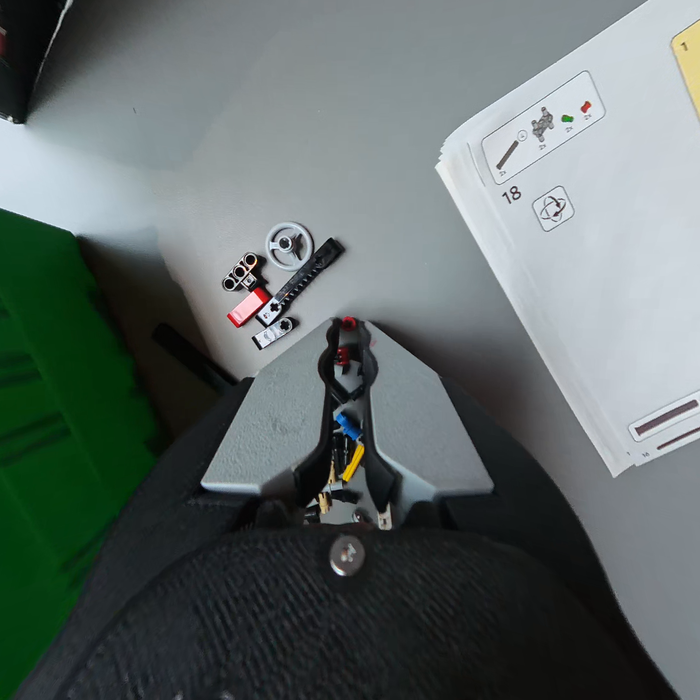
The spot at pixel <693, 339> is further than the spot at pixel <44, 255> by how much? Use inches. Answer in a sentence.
The distance from the camera to the spot at pixel <693, 339> exceeds that to the spot at pixel <44, 255> by 0.8 inches.
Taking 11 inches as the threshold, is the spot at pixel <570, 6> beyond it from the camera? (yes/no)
No
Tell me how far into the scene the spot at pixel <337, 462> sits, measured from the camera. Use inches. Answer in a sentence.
The spot at pixel <337, 462> appears at a camera distance of 6.4 inches.
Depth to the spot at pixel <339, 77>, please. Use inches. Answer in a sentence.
The spot at pixel <339, 77> sits 5.3 inches from the camera.
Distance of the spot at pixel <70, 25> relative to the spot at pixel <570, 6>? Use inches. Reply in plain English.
Straight-line distance, the spot at pixel <570, 6> to the spot at pixel <70, 25>: 8.7 inches.
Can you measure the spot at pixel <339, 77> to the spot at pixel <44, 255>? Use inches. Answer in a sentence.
A string stretched from the spot at pixel <339, 77> to the spot at pixel <44, 255> would measure 6.0 inches.
